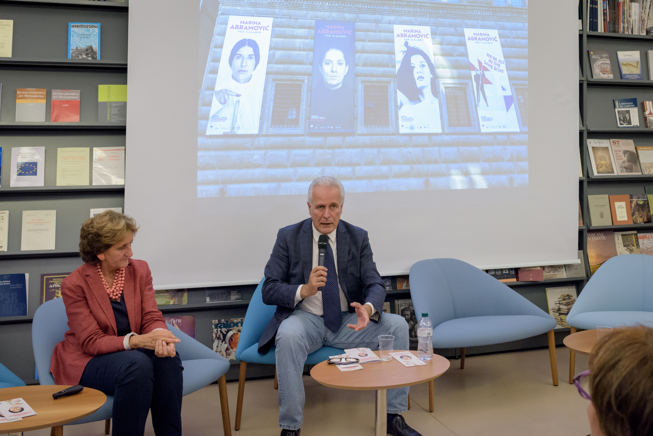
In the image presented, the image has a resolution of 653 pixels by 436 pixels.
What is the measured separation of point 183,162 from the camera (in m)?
2.92

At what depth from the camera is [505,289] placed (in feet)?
10.2

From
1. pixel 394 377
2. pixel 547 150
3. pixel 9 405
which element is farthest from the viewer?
pixel 547 150

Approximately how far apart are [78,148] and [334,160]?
1622 millimetres

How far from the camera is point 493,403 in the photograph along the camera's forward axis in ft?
8.71

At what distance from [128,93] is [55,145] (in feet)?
1.93

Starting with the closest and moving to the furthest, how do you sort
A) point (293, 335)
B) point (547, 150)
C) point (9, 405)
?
1. point (9, 405)
2. point (293, 335)
3. point (547, 150)

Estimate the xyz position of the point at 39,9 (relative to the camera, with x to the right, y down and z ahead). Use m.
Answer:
(-1.78, -1.30, 2.90)

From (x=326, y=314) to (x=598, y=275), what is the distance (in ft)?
6.61

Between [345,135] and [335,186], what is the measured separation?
69 centimetres

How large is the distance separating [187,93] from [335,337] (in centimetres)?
174

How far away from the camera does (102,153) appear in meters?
2.94

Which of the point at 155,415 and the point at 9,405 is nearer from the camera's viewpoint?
the point at 9,405

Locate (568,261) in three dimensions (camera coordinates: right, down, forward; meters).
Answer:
(1.85, 0.33, 3.57)

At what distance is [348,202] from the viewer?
315cm

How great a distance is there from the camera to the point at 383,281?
2.73 meters

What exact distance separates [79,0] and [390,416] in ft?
9.97

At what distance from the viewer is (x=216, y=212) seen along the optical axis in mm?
2971

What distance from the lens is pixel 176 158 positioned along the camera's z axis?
2.90 m

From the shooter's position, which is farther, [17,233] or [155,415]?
[17,233]

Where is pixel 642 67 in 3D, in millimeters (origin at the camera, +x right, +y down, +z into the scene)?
(2645, -1260, 3908)

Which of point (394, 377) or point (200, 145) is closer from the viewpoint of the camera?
point (394, 377)

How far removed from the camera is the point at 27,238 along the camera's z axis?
286 cm
